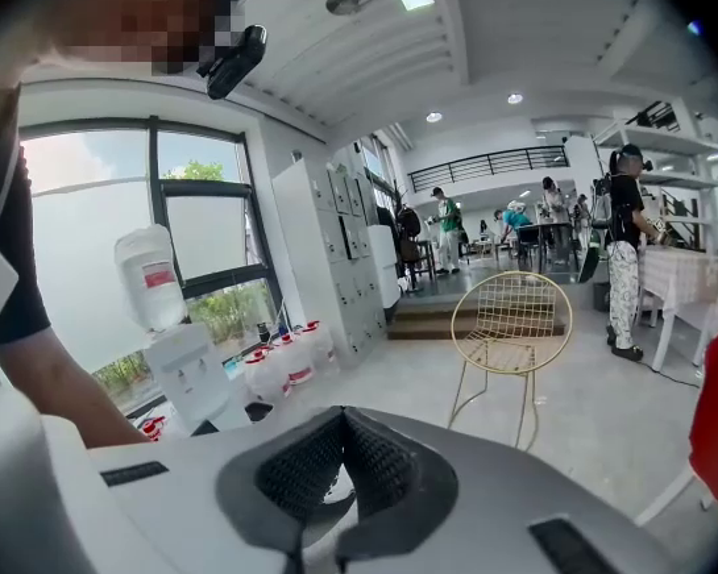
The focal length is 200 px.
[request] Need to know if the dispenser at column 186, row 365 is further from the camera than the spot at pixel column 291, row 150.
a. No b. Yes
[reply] a
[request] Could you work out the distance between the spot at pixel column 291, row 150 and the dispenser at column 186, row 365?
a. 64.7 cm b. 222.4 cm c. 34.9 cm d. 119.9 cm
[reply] b
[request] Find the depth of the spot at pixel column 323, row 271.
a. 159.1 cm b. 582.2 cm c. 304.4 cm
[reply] a
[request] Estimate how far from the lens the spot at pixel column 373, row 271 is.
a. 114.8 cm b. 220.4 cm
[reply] b
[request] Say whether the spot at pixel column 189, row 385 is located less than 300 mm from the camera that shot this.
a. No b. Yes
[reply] a
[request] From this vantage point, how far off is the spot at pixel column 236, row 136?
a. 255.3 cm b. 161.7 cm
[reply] b
